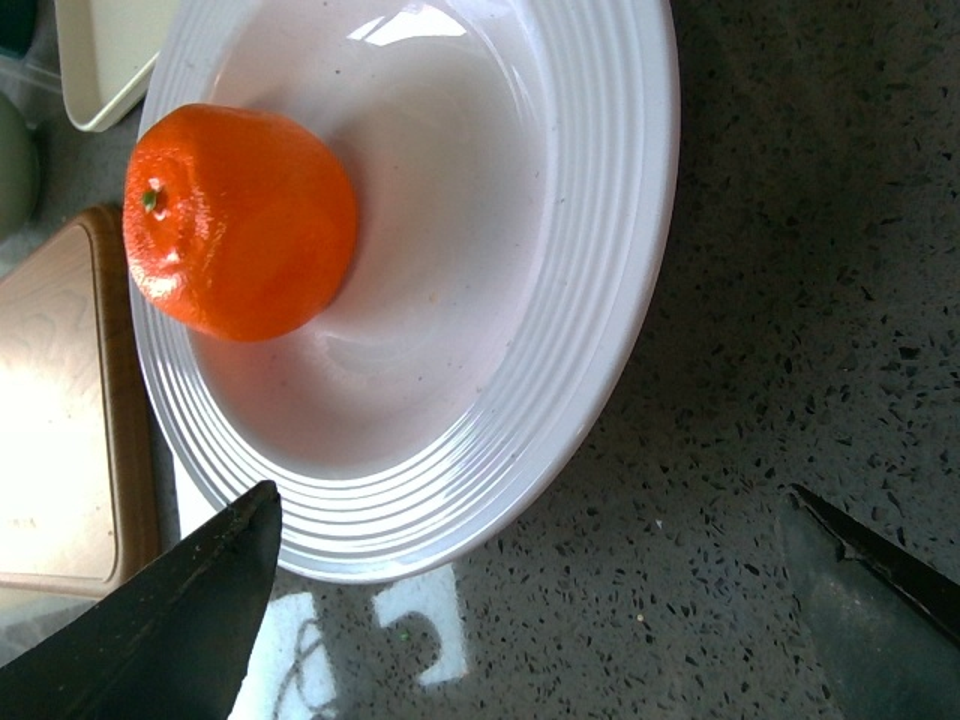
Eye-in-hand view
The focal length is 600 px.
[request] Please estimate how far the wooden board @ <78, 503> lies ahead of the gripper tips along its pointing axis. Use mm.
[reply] roughly 172 mm
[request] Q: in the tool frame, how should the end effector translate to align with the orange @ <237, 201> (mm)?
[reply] 75 mm to the left / 27 mm up
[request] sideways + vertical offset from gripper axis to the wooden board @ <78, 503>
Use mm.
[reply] 234 mm to the left / 162 mm down
